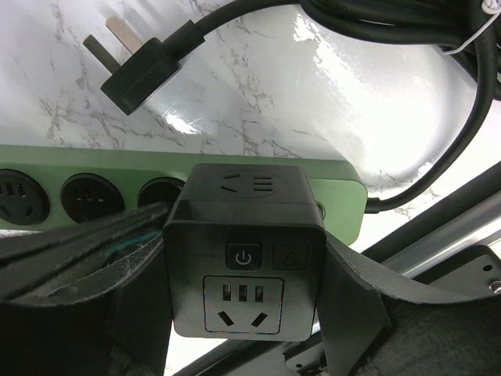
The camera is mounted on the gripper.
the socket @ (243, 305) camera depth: 12.1 cm
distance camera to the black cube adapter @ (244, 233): 10.8 cm
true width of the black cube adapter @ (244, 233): 5.7 cm
